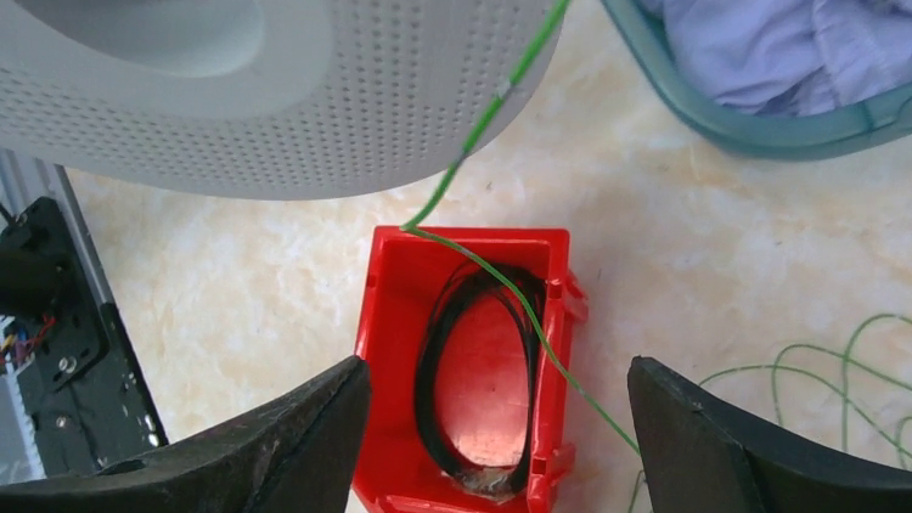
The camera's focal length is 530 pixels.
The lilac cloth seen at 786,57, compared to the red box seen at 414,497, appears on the right side in the image.
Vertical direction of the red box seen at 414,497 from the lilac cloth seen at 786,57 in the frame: down
